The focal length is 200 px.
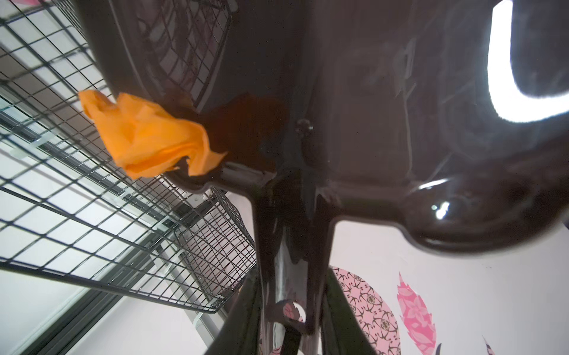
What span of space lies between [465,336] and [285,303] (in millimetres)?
297

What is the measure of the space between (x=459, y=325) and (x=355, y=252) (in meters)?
0.134

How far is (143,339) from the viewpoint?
269 millimetres

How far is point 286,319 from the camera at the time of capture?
6.9cm

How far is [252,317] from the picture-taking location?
6.1 centimetres

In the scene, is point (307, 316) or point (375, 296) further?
point (375, 296)

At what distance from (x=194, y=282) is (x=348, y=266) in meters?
0.215

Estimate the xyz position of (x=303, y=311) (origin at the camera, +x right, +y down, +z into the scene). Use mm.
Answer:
(6, 46, 69)

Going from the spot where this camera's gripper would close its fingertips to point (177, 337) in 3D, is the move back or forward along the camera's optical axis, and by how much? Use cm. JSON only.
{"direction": "forward", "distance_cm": 17.1}

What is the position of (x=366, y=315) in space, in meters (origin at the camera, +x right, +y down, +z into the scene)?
(0.101, 0.174, 0.253)

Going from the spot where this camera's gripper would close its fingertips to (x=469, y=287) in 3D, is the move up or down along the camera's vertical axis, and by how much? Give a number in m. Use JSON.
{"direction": "down", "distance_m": 0.091}

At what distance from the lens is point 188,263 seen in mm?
283

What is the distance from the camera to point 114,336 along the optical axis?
0.901 feet

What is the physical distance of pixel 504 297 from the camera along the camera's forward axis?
24.5 centimetres

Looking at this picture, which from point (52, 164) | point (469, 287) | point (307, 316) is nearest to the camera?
point (307, 316)

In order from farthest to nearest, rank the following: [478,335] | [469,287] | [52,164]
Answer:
1. [469,287]
2. [478,335]
3. [52,164]

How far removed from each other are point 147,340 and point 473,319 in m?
0.417

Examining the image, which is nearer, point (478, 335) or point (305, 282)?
point (305, 282)

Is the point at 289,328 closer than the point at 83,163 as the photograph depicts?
Yes

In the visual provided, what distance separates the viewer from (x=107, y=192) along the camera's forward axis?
232mm

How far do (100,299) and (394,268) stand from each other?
1.384 ft

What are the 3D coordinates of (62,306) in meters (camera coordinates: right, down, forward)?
(-0.305, 0.174, 0.269)

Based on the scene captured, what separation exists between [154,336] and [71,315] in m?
0.117

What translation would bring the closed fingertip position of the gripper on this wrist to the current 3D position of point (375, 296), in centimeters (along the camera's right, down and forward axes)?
(11.8, 10.6, 16.8)

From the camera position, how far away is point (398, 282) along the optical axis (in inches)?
10.56

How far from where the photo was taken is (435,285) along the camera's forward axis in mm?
261

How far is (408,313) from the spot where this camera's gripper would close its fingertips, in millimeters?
248
